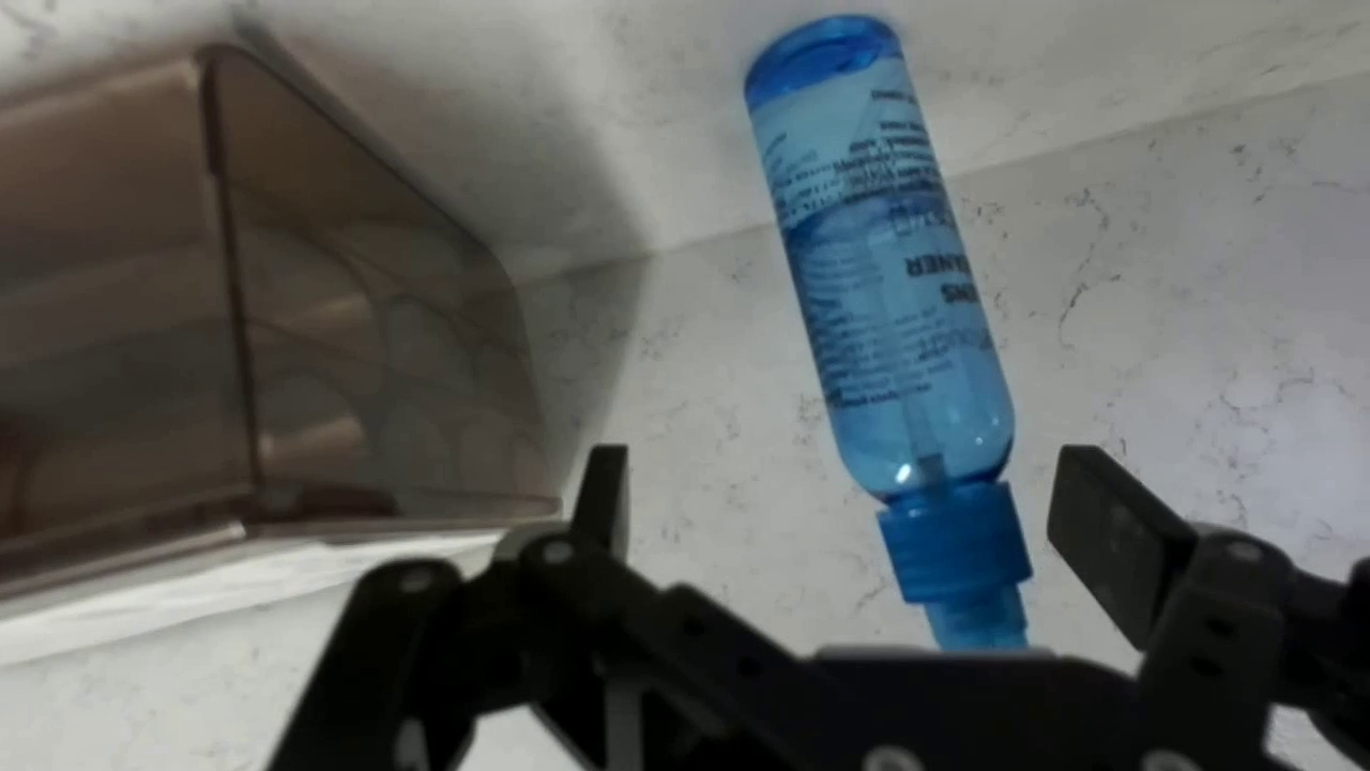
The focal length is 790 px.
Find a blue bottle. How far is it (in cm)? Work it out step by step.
Position in the image: (895, 311)
Endpoints: (816, 366), (985, 314)
Size in the image = √((985 − 816)² + (366 − 314)²) = 177 px
Physical size ≈ 3.1 cm
Depth = focal length × physical size ÷ size in the image = 790 × 3.1 ÷ 177 = 13.8 cm
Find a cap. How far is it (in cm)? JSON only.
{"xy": [957, 540], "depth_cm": 13.4}
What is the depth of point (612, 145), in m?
0.173
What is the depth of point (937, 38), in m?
0.157
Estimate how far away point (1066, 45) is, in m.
0.172
